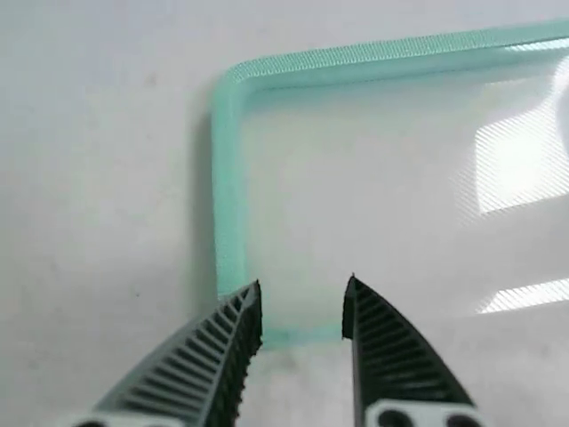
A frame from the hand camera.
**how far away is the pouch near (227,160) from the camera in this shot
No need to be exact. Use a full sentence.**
Along the camera's viewing axis, the pouch near (227,160) is 180 mm out.

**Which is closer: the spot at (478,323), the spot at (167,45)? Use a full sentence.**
Between the spot at (478,323) and the spot at (167,45), the lens is nearest to the spot at (478,323).

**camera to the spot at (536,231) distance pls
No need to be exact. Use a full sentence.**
The distance from the camera to the spot at (536,231) comes out to 177 mm.

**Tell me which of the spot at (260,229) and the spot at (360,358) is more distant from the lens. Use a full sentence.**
Comparing how far the spot at (260,229) and the spot at (360,358) are from the camera, the farther is the spot at (260,229).

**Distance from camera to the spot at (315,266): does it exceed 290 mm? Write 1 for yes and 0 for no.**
0

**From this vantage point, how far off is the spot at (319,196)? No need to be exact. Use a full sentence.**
Measured from the camera, the spot at (319,196) is 181 mm away.

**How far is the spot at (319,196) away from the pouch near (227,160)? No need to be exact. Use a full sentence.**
The pouch near (227,160) lies at a distance from the spot at (319,196) of about 45 mm.

